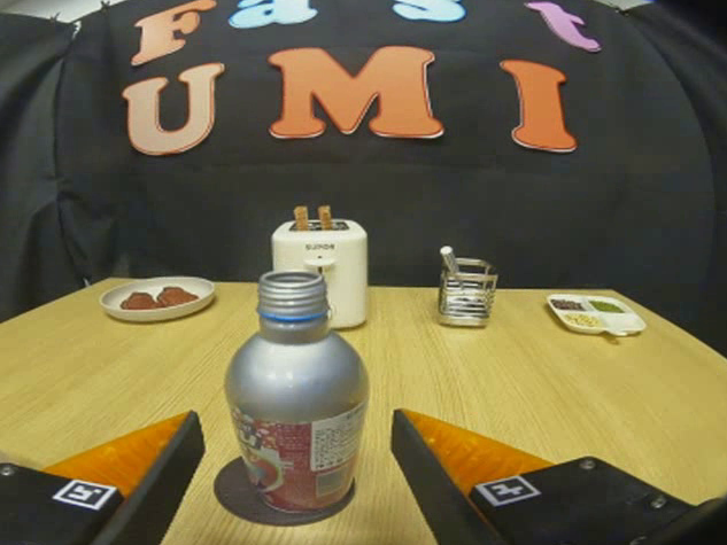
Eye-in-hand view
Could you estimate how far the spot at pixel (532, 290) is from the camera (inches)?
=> Around 28.1 inches.
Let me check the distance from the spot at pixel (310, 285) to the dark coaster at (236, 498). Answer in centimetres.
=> Approximately 19.5 centimetres.
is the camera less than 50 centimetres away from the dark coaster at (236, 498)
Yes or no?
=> Yes.
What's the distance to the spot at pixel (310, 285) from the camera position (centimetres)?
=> It's 16.2 centimetres away.
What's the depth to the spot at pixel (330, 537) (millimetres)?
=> 177 millimetres from the camera.
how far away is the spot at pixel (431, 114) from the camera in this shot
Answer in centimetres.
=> Approximately 68.7 centimetres.
